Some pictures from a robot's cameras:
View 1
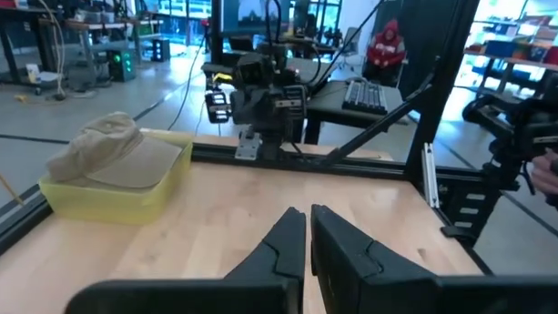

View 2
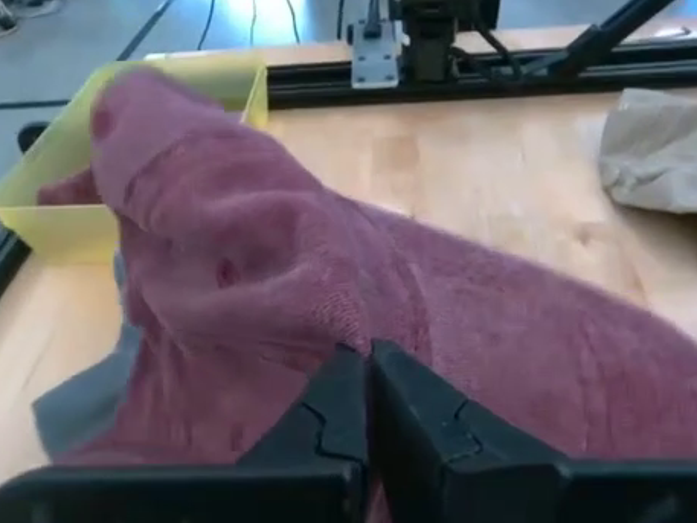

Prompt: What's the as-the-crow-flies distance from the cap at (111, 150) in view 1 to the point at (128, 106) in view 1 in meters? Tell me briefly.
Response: Approximately 3.613 m.

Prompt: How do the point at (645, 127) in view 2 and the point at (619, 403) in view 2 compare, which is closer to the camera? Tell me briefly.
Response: It looks like the point at (619, 403) in view 2 is nearer.

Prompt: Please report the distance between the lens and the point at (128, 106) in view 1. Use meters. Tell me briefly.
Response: It's roughly 3.680 m from the lens.

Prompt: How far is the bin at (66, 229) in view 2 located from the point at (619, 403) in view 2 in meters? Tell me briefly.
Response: About 0.379 m apart.

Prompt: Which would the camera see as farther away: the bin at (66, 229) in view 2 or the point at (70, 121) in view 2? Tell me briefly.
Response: My answer is the point at (70, 121) in view 2.

